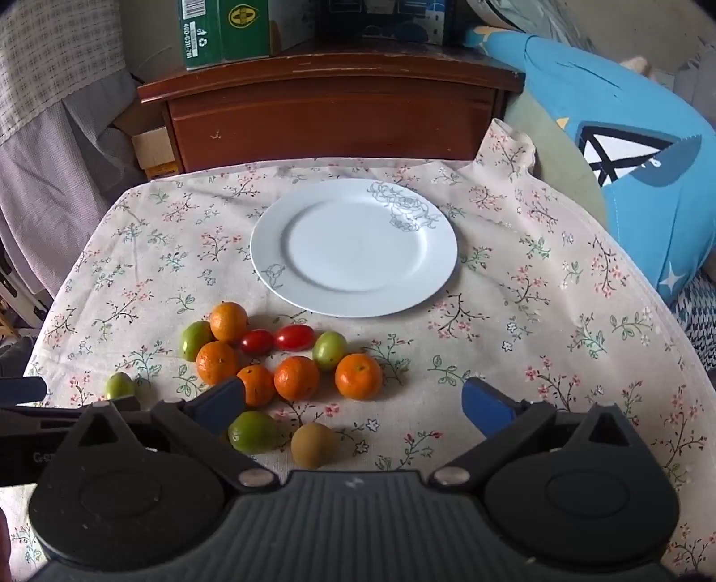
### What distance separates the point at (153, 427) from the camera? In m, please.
0.072 meters

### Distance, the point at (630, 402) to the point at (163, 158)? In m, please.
0.742 meters

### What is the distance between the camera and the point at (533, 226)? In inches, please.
13.8 inches

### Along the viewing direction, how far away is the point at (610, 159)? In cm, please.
20.6 centimeters

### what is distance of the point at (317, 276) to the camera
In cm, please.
30.3 centimeters

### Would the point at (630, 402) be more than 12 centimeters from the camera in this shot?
Yes

